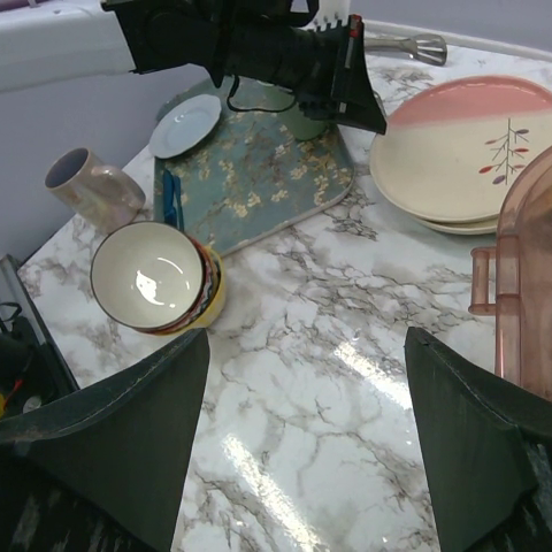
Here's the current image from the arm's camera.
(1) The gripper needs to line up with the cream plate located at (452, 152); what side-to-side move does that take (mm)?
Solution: Right: 154 millimetres.
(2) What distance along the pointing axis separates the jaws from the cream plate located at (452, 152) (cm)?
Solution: 35.4 centimetres.
